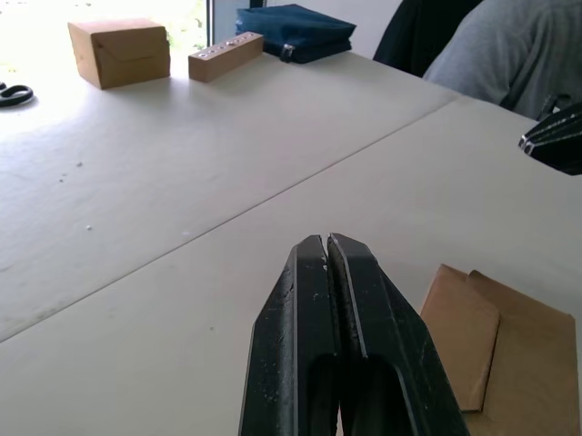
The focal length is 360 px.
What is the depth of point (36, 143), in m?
0.35
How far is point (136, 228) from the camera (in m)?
0.28
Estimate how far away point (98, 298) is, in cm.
22.2
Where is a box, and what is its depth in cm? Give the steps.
Pixel: (124, 52)
Endpoints: (75, 56), (168, 51)
Size in pixels = sqrt((168 - 75)^2 + (56 - 51)^2) = 93 px
Real size ≈ 11.1 cm
Depth = focal length * real size / size in pixels = 360 * 11.1 / 93 = 43.0 cm
